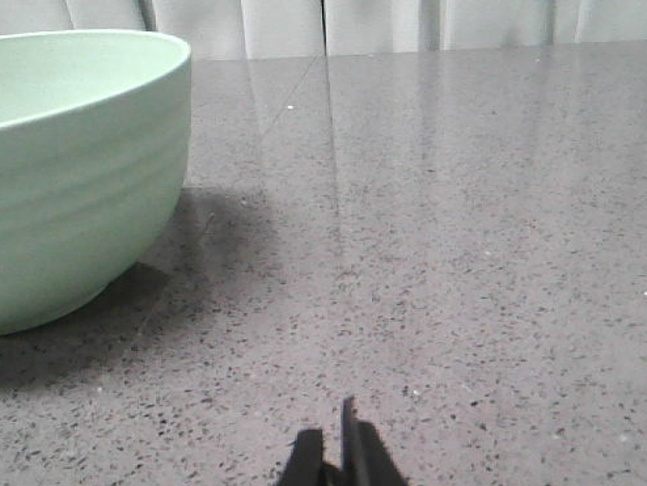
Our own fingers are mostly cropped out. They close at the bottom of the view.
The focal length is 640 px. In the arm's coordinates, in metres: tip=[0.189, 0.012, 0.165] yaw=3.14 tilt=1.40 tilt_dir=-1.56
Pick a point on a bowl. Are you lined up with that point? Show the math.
Bowl: pixel (49, 136)
Spot straight below the gripper: below the image
Error right in the image ≈ -0.087 m
Error up in the image ≈ 0.118 m
Image right, in the arm's axes = (cos(yaw), sin(yaw)) = (cos(3.14), sin(3.14)) = (-1.000, 0.002)
Image up, in the arm's axes = (-sin(yaw), cos(yaw)) = (-0.002, -1.000)
Move = error right × image right + error up × image up = -0.087 × (-1.000, 0.002) + 0.118 × (-0.002, -1.000) = (0.087, -0.118) m
Target = tip + move = (0.189, 0.012) + (0.087, -0.118) = (0.276, -0.106) m
Distance to move = √(0.087² + (-0.118)²) = 0.147 m
Lined up (within 0.02 m)? 0.147 ≥ 0.02, so no
